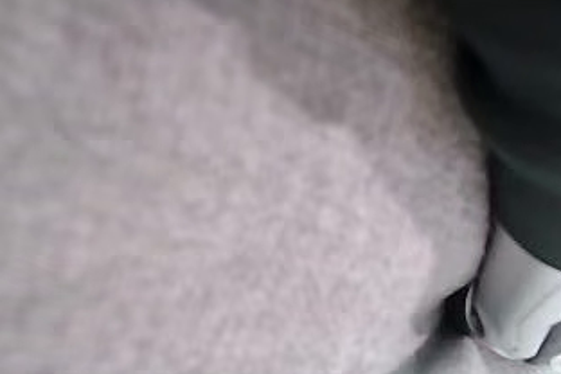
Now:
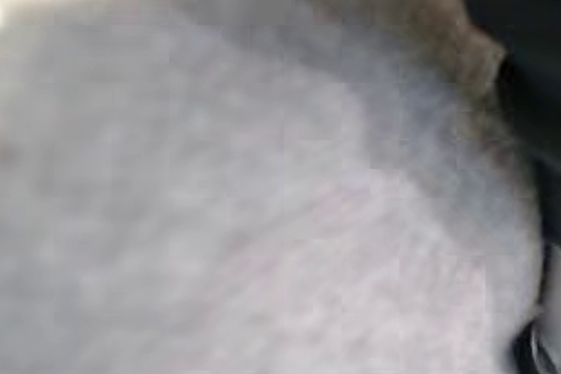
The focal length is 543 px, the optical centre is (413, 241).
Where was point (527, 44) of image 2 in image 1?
on the gripper
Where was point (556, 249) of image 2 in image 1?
on the gripper
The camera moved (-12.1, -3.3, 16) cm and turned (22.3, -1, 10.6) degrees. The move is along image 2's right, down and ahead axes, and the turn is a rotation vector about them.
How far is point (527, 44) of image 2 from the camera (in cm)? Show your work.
In image 1: it moves with the camera, so can't triangulate
Estimated depth ≈ 6.4 cm
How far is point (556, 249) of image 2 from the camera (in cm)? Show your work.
In image 1: it moves with the camera, so can't triangulate
Estimated depth ≈ 8.6 cm
